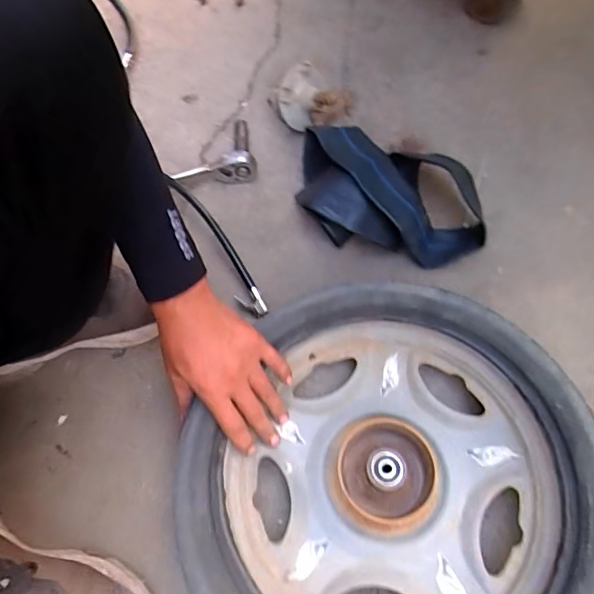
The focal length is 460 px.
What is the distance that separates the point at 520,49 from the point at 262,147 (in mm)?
439

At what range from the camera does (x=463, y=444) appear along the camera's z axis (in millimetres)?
467

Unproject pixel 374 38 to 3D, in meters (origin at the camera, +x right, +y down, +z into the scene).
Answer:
(0.123, -0.408, 0.727)

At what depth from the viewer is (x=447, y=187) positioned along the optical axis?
0.632 metres

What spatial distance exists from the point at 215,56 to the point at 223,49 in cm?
2.0

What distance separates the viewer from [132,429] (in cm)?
52.4

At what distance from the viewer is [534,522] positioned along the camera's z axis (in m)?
0.409

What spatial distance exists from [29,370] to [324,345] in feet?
1.137

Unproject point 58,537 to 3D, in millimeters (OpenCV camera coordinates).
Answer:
(-244, 246, 473)

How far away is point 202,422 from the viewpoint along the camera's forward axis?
0.435 metres

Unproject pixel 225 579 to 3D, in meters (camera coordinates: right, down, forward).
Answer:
(-0.059, 0.233, 0.381)

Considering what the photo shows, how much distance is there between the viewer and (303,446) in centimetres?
47.7

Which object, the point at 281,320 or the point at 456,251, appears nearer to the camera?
the point at 281,320

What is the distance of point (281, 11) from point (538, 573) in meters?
0.859

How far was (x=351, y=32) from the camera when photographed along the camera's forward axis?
28.78 inches

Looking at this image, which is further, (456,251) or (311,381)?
(456,251)

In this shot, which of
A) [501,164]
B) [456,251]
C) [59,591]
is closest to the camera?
[59,591]

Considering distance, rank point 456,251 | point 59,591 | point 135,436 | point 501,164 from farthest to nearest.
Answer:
point 501,164, point 456,251, point 135,436, point 59,591

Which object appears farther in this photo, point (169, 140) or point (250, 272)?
point (169, 140)

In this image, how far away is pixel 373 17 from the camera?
0.751 meters

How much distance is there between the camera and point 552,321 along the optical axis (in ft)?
1.806

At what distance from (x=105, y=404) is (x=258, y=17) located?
27.59 inches

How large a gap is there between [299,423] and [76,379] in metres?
0.271
